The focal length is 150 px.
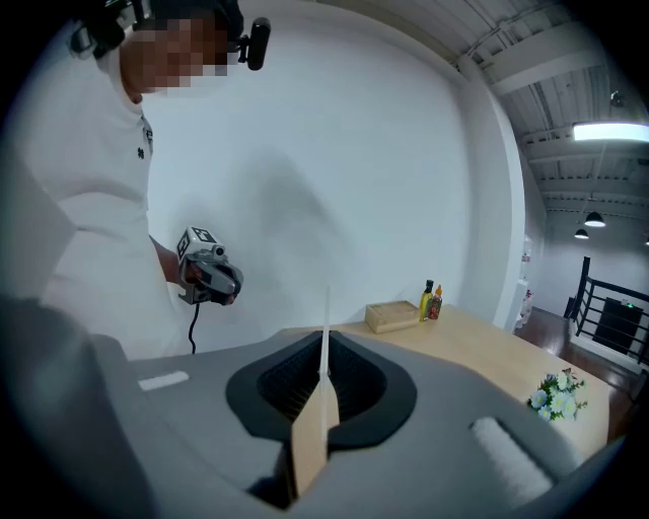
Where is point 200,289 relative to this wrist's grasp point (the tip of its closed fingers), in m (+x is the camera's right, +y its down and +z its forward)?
(-0.284, 0.024, 0.188)

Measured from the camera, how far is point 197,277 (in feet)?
0.878

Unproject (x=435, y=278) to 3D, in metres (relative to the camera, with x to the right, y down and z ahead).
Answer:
(0.645, 0.127, 0.778)

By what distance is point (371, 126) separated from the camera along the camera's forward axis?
570 millimetres

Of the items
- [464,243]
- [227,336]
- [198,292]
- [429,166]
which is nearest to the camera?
[198,292]

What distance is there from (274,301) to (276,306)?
0.078 ft

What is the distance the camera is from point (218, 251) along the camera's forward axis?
33.7 cm

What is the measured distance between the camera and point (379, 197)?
2.061 feet

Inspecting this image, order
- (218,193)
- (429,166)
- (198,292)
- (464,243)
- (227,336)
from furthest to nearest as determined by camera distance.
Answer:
(464,243), (429,166), (227,336), (218,193), (198,292)

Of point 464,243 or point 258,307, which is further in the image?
point 464,243

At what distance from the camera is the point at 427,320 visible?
0.661 metres

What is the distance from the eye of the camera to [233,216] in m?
0.508

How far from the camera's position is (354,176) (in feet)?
1.934

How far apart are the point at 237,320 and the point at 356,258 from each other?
56.2 centimetres

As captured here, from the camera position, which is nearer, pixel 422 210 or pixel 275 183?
pixel 275 183

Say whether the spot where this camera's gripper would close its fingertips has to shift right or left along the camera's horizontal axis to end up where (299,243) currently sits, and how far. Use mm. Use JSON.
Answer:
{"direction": "left", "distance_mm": 91}

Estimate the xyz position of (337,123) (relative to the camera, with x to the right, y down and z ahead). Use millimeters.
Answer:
(51, -575, 535)

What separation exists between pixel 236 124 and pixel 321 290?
774 millimetres

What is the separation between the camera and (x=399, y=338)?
54.7 centimetres

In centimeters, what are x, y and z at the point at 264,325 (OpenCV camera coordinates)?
(-25.6, 29.1, 58.4)

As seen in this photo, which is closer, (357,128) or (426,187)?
(357,128)

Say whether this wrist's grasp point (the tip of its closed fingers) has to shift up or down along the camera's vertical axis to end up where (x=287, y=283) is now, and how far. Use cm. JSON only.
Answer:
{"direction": "down", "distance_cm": 5.3}

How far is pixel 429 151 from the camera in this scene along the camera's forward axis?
66.1 centimetres

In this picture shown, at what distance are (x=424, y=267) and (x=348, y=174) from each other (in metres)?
0.613

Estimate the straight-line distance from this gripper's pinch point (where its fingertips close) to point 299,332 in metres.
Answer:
0.559

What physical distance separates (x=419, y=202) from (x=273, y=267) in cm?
75.5

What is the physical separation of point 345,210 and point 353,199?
2.38 inches
